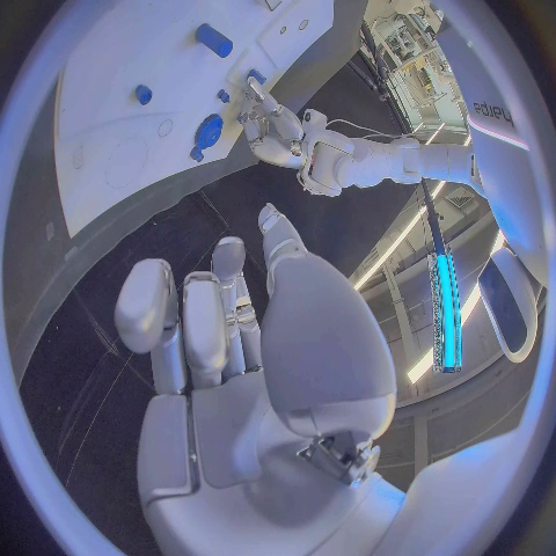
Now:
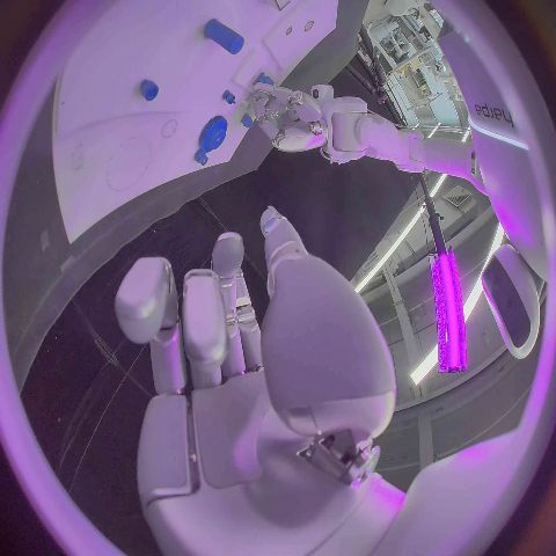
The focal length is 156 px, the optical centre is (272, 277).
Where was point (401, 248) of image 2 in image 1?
[402, 247]
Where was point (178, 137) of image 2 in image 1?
[175, 136]
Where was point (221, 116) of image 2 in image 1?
[216, 115]
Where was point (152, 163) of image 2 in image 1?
[150, 161]
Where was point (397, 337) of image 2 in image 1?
[396, 336]
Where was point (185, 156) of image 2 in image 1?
[182, 154]
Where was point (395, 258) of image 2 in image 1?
[396, 257]
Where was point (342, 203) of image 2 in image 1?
[342, 199]
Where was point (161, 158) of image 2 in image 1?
[159, 156]
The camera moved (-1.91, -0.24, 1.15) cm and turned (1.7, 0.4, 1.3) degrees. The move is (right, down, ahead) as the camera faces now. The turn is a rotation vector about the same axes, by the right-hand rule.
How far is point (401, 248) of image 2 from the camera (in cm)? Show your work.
In image 1: (402, 247)
Lens distortion: too large to triangulate
Estimated depth ≈ 223.7 cm
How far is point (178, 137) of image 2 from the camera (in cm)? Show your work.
In image 1: (175, 136)
Lens distortion: too large to triangulate
Estimated depth ≈ 16.5 cm
